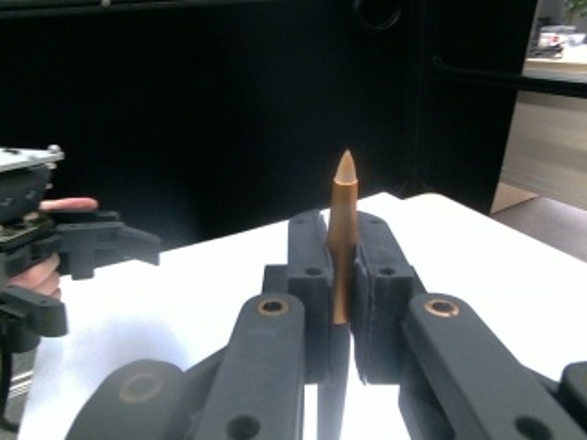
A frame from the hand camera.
[INFO] pixel <435, 138> distance from lens (centimetres): 147.7
[INFO] depth offset pixel <143, 70> relative to pixel <499, 299> (centimetres): 70.8
[INFO] which farther pixel <312, 345> vs pixel <376, 211>: pixel <376, 211>
[INFO] distance pixel <499, 299> to pixel <312, 345> (centimetres): 37.9
[INFO] pixel <490, 123> depth from viewpoint (centimetres): 125.8
[INFO] camera-to-pixel <417, 415> distance (centimetres): 7.3
